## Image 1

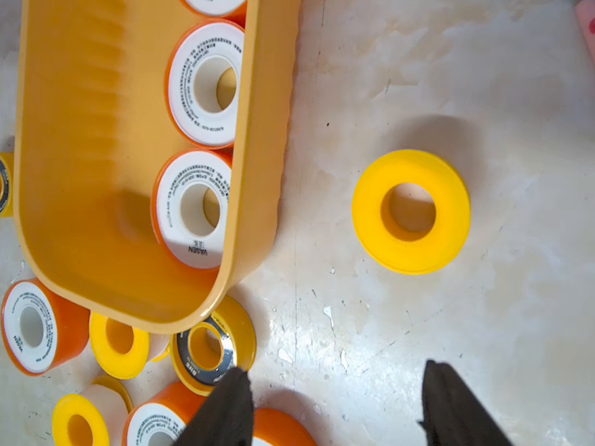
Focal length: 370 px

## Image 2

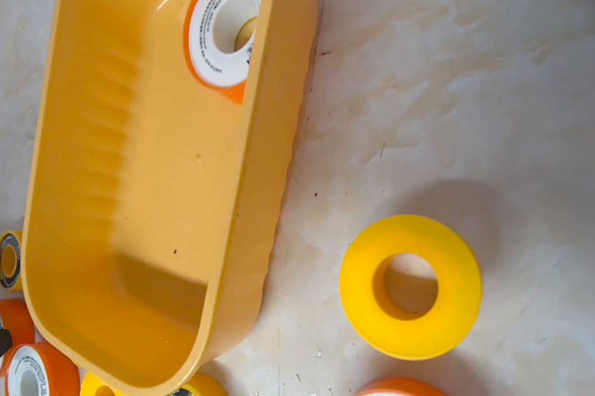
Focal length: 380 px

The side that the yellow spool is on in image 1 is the right.
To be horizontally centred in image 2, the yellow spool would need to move left.
